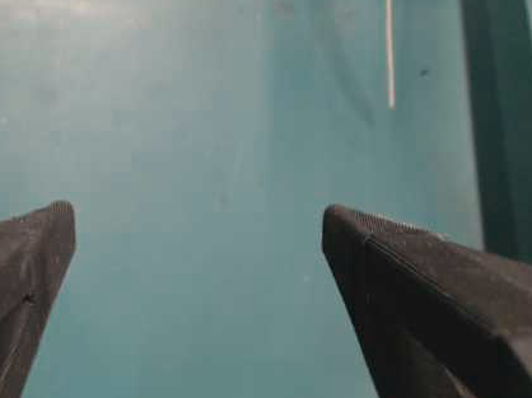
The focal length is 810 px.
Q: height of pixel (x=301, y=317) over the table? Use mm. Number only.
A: 0
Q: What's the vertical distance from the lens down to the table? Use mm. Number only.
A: 264
